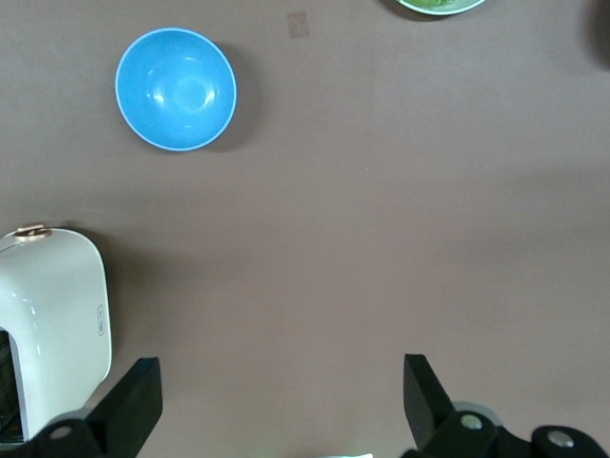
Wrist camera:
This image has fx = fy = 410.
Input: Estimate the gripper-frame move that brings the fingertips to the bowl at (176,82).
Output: left by 6.0in, up by 7.3in, forward by 13.8in
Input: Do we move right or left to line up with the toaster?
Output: left
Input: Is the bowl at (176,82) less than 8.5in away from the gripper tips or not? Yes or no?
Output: no
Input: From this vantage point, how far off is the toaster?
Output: approx. 16.2in
